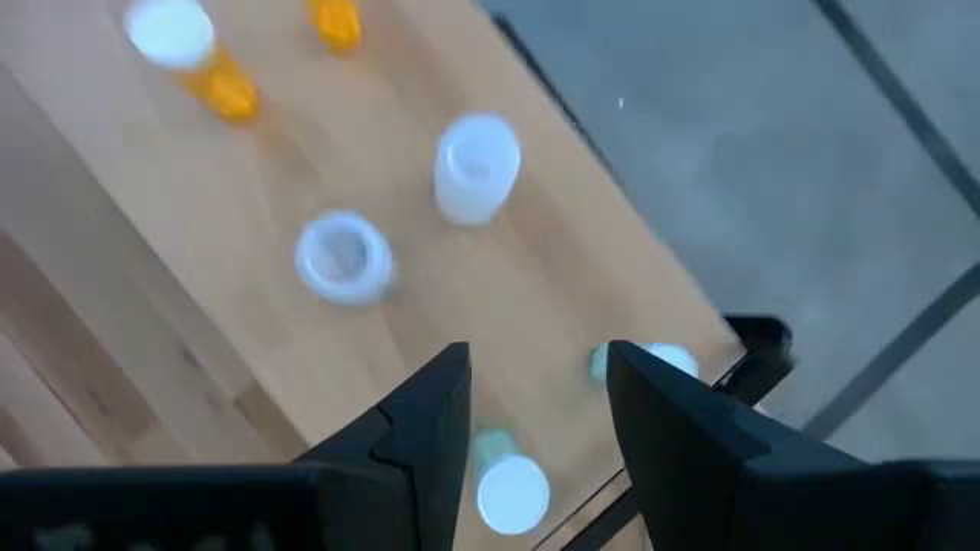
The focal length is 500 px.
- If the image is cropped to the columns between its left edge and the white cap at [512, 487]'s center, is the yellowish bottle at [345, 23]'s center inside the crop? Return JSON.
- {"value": "yes"}
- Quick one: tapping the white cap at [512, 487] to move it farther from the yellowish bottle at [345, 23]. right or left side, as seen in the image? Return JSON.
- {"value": "left"}
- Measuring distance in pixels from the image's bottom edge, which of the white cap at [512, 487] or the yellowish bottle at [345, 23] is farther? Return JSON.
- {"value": "the yellowish bottle"}
